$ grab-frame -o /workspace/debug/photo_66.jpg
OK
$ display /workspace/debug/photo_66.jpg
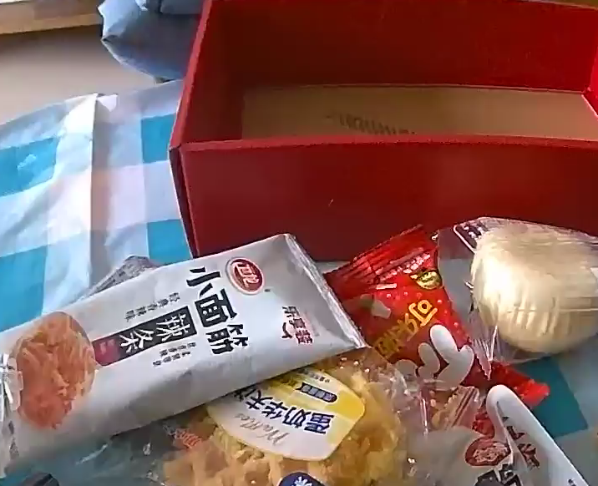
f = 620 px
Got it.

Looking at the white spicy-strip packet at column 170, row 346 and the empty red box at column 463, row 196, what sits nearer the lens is the white spicy-strip packet.
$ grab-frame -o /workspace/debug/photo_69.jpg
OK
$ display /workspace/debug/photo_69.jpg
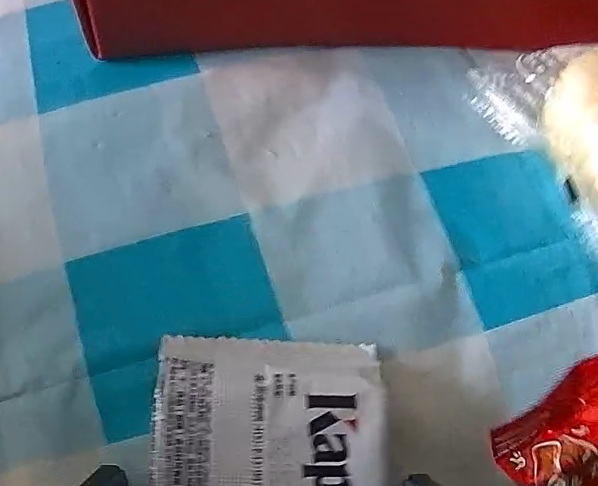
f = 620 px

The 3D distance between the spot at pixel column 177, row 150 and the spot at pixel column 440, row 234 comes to 85 mm.
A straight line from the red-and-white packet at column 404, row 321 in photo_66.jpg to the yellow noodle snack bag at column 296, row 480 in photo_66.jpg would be 90 mm long.
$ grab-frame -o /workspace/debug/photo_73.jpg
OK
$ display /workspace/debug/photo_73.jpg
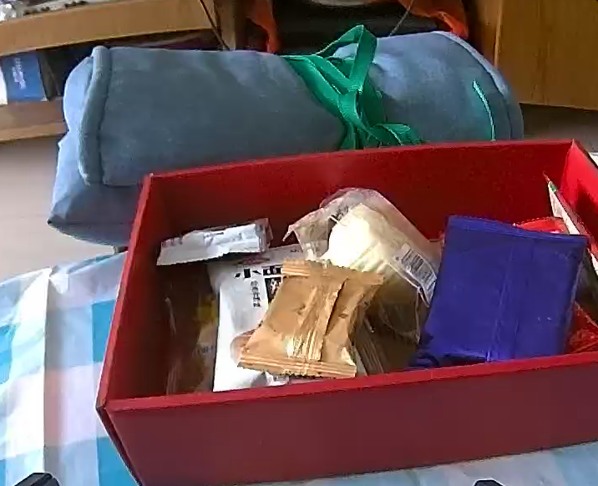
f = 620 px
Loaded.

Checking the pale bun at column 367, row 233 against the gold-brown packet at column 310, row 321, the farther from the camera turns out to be the pale bun.
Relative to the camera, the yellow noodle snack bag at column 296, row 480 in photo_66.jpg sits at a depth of 173 mm.
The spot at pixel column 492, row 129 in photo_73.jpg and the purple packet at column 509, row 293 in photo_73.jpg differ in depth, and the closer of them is the purple packet at column 509, row 293 in photo_73.jpg.
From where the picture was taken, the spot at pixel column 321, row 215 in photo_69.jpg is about 186 mm away.
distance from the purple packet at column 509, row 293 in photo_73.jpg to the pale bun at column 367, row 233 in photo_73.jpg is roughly 79 mm
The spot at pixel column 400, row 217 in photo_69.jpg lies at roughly 189 mm from the camera.
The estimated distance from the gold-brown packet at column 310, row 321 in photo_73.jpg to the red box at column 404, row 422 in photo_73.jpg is 61 mm.
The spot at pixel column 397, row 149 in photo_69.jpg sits 199 mm from the camera.
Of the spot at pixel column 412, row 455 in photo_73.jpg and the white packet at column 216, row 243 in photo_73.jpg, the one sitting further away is the white packet at column 216, row 243 in photo_73.jpg.
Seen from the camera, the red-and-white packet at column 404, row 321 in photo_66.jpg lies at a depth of 242 mm.
